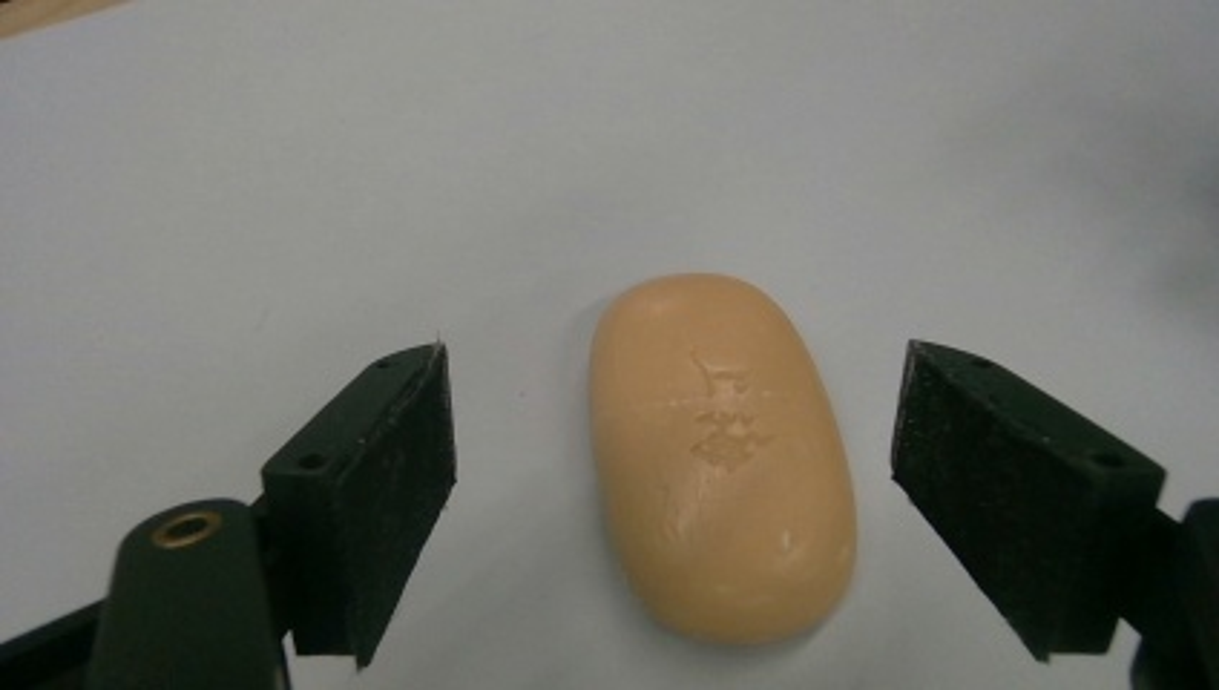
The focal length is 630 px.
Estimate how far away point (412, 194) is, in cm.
20.9
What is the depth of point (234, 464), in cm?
15.8
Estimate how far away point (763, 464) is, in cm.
13.4
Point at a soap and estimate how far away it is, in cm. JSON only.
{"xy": [725, 458], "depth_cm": 13.4}
